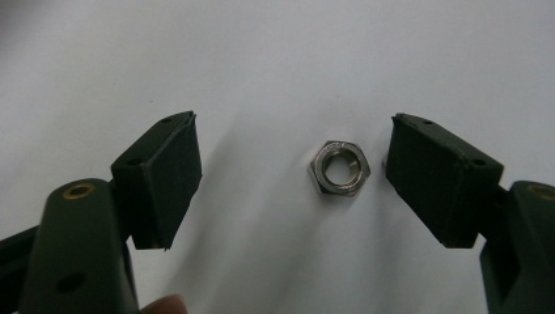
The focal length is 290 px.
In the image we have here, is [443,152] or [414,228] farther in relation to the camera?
[414,228]

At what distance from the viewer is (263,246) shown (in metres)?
0.115

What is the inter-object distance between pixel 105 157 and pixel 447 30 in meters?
0.161

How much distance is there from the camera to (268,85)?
12.4 cm

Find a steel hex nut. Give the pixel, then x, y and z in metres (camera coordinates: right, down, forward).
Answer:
[339, 169], at (0.026, 0.005, 0.119)

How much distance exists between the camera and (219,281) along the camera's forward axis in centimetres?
11.2

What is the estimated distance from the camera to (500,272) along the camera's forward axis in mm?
68

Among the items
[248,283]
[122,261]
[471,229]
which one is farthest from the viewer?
[248,283]

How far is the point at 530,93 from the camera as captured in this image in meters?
0.125

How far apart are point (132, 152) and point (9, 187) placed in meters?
0.082

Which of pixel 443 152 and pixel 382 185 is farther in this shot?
pixel 382 185

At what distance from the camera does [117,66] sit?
0.124 m

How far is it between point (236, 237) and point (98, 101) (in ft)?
0.273

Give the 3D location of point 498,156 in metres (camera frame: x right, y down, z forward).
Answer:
(0.095, 0.000, 0.122)

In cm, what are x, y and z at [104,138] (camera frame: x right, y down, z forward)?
(-7.4, -0.8, 12.0)

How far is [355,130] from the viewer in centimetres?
12.2

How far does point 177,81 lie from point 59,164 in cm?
6.0

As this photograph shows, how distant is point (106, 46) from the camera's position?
0.126 meters
